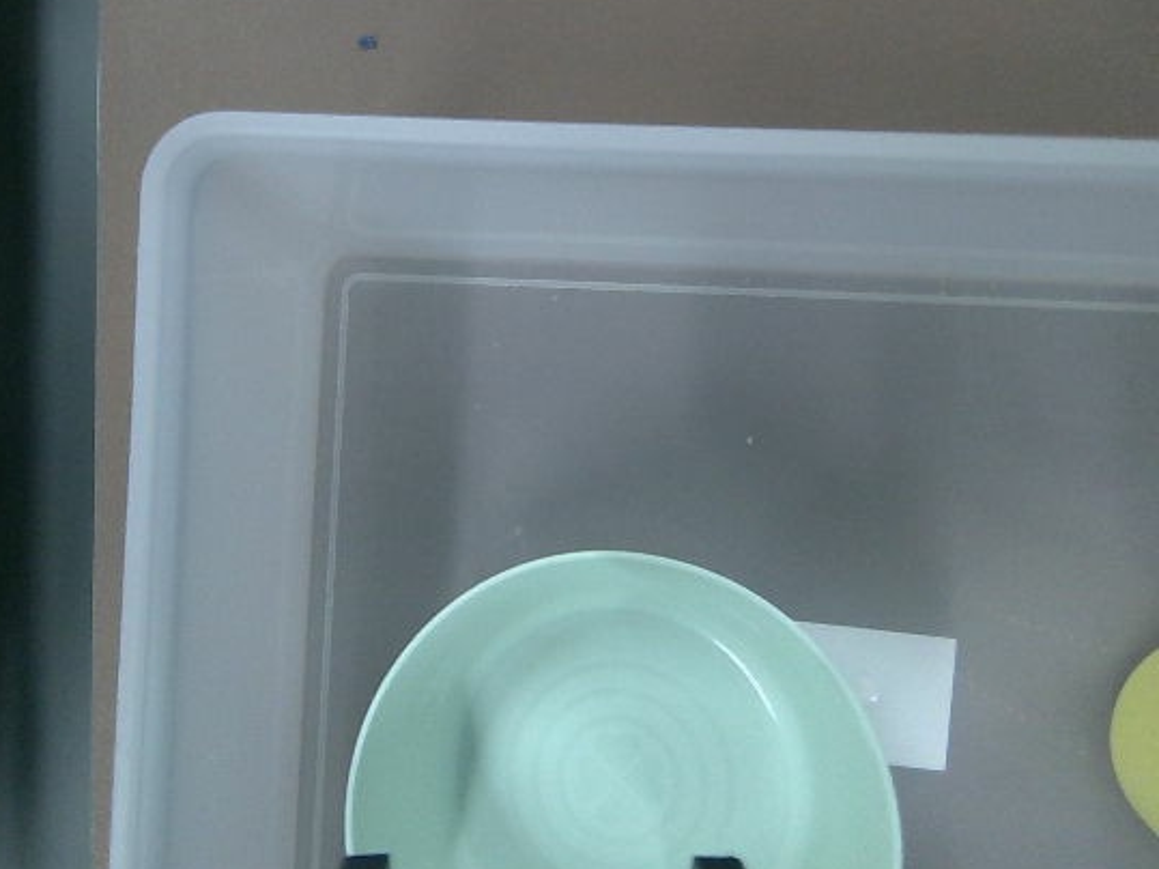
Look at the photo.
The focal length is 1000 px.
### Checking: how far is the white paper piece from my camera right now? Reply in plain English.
About 264 mm.

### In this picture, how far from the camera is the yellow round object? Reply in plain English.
256 mm.

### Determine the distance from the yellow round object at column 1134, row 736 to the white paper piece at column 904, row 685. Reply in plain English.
Straight line: 58 mm.

